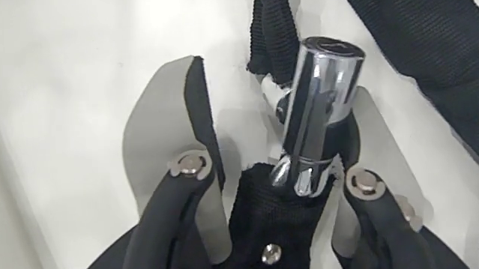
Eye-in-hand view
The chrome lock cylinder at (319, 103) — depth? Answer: 0.103 m or so.
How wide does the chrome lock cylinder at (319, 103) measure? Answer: Roughly 0.016 m.
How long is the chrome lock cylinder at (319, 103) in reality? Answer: It measures roughly 0.047 m.
